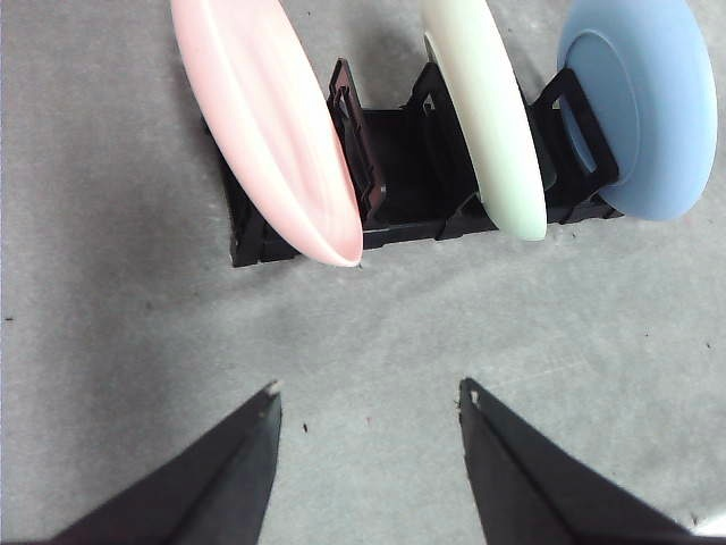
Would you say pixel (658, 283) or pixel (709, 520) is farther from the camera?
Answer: pixel (658, 283)
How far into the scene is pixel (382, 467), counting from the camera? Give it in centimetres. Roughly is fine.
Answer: 34
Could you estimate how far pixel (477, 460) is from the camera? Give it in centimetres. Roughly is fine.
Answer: 11
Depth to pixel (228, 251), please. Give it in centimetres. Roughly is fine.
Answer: 35
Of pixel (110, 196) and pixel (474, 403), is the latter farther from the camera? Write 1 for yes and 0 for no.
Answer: 0
